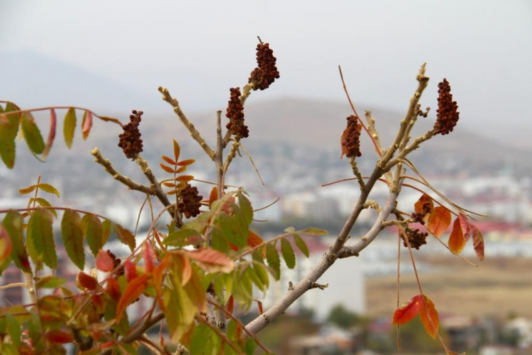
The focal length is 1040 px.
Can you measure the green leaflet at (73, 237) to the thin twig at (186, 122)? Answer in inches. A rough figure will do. 12
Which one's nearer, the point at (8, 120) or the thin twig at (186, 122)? point at (8, 120)
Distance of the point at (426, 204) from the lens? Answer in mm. 1379
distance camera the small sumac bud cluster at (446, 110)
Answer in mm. 1250
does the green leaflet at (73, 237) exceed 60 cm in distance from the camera Yes.
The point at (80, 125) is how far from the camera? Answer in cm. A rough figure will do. 118
